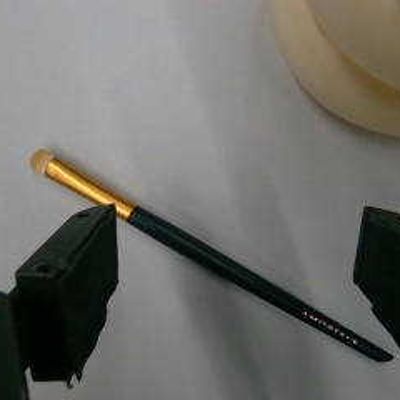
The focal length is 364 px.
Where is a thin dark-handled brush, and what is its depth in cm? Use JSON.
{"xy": [207, 254], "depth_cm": 13.5}
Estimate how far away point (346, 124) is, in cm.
14.0
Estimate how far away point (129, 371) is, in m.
0.136
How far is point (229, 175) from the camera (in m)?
0.139
